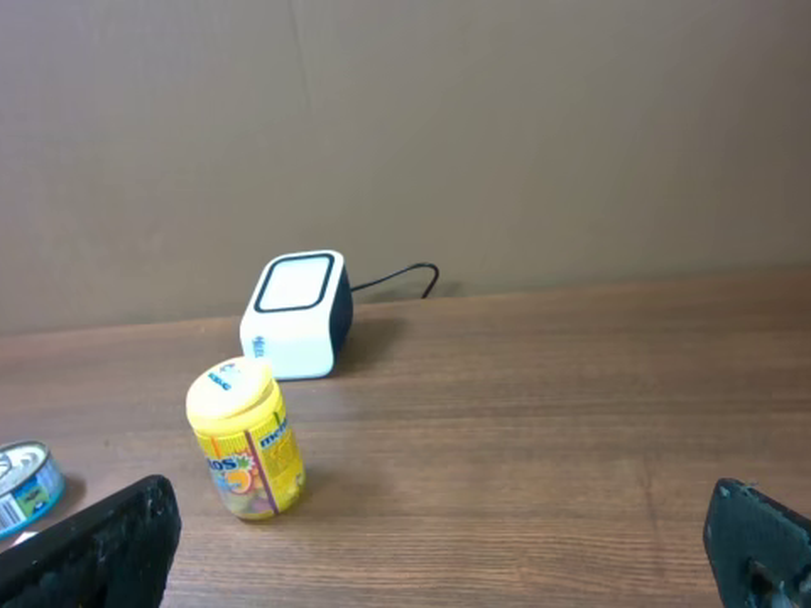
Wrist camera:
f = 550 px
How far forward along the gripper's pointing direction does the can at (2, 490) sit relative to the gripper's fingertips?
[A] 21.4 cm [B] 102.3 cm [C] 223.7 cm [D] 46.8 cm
[A]
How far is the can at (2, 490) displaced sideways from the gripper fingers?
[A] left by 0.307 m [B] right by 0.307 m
[A]
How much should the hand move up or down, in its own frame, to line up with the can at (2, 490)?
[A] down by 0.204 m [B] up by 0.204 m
[A]
